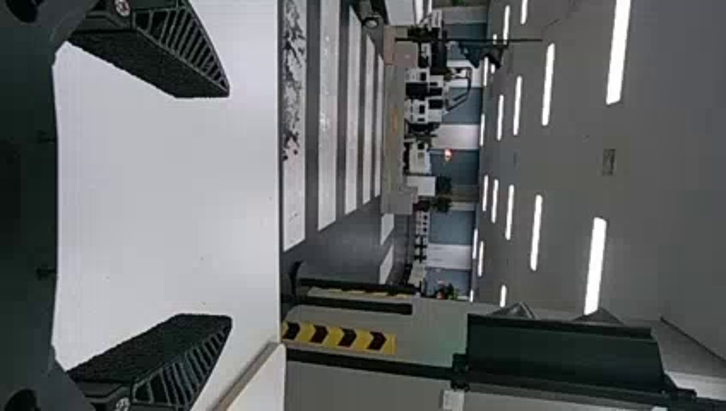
The distance from the camera to the spot at (418, 163) comes out to 30.9 feet.
Of the two, the spot at (321, 348) and the spot at (312, 77), the one nearest the camera is the spot at (321, 348).
In this image, the depth of the spot at (255, 84) is roughly 1.8 feet.
From where the picture was taken, the spot at (555, 146) is about 17.9 feet away.
From the spot at (418, 276) to the spot at (321, 348) it is 31.8 feet.
From where the picture was taken, the spot at (418, 276) is about 38.7 feet away.
